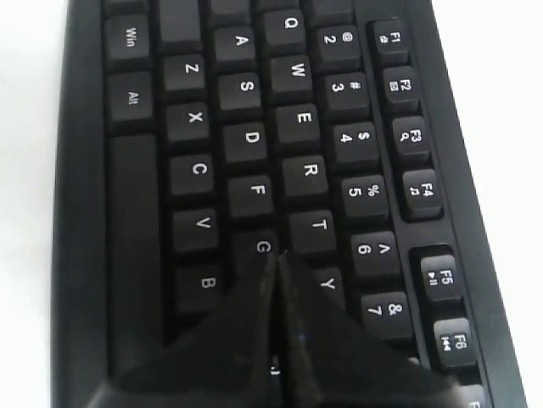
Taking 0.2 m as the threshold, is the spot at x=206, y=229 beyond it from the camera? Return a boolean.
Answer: false
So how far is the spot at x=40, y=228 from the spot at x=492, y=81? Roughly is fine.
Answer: 0.18 m
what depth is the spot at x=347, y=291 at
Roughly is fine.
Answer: 0.13 m
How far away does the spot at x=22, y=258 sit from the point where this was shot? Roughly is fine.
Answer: 0.15 m
